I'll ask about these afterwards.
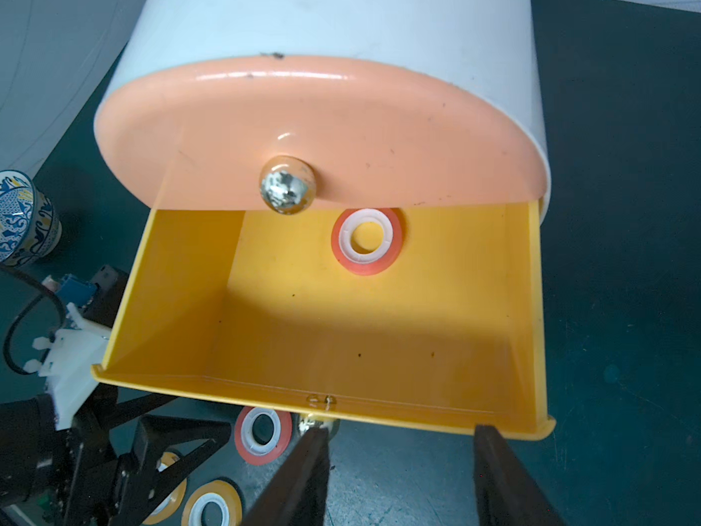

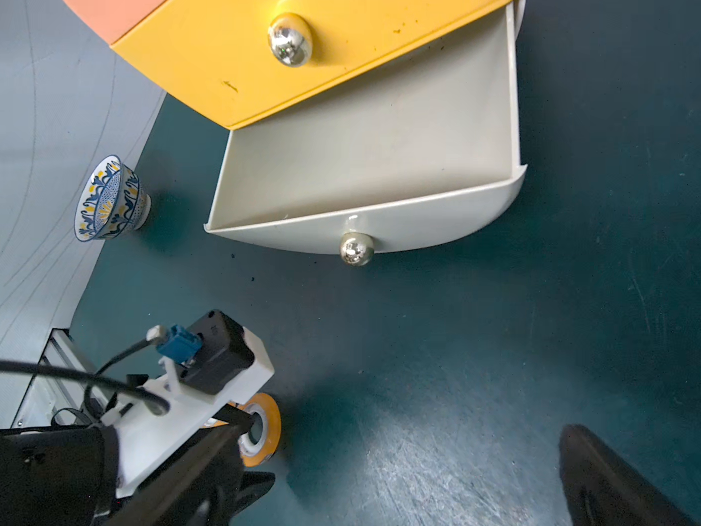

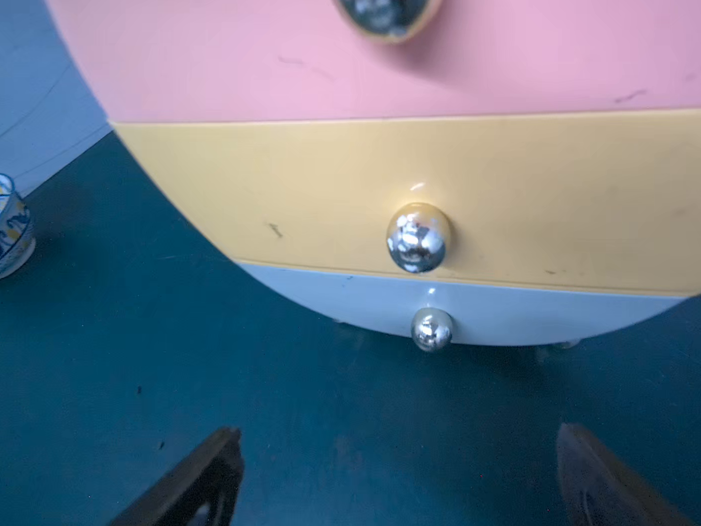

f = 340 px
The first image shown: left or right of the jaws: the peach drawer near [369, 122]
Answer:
Left
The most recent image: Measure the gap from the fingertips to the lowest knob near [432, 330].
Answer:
About 0.061m
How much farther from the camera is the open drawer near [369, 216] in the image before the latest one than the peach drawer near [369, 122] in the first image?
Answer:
0.083m
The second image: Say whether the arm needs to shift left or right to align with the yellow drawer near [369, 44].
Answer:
Left
